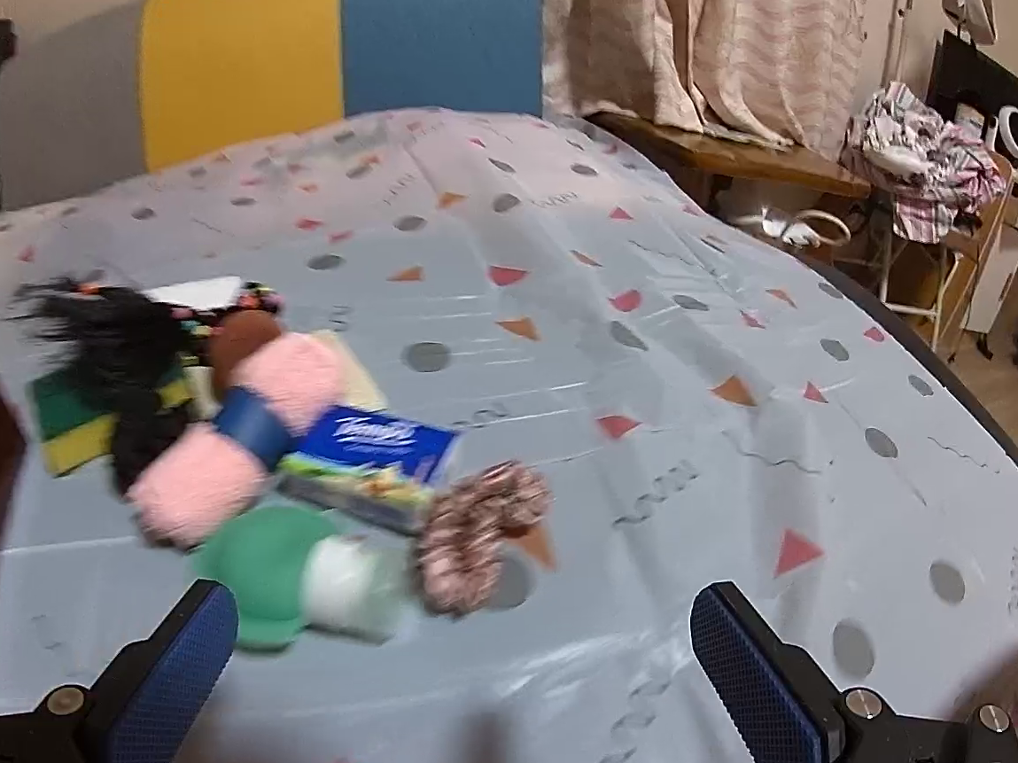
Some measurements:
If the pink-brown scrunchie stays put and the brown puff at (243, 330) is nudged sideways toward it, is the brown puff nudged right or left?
Right
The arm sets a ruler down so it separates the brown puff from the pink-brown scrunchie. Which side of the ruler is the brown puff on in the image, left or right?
Left
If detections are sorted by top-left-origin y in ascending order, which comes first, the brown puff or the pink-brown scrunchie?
The brown puff
